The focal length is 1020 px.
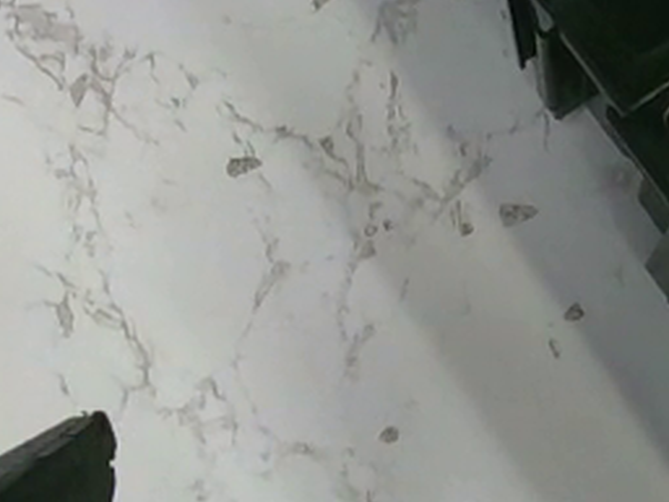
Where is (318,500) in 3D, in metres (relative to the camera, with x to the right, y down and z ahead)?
(-0.004, 0.073, 0.297)

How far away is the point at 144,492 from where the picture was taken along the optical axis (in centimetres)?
31.0

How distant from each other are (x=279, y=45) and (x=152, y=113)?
0.046 meters

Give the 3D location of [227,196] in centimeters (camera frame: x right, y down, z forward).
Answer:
(-3.2, -1.6, 31.9)

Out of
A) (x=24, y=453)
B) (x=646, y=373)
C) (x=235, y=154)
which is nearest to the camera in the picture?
(x=24, y=453)

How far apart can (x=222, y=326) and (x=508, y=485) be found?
0.098m

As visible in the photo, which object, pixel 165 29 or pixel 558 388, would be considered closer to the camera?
pixel 558 388

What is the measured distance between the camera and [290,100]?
320 millimetres

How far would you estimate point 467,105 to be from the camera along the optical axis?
30.7 cm

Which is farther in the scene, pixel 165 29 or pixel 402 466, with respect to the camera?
pixel 165 29

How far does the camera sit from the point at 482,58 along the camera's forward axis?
30.8cm

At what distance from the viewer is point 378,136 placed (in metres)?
0.312

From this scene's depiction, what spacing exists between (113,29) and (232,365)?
116 mm

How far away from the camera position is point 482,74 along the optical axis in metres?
0.308

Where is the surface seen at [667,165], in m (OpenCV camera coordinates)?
(0.071, -0.018, 0.213)

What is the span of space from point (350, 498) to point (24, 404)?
0.107 meters

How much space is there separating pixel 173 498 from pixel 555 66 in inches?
6.63

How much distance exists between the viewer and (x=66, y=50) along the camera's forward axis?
340mm

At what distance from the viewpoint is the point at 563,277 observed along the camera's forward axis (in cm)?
29.2

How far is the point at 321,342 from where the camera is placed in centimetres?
30.5

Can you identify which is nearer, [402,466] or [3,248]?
[402,466]

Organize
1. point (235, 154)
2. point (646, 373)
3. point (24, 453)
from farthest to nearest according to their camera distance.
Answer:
point (235, 154) → point (646, 373) → point (24, 453)

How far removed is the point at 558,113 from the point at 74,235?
0.506ft
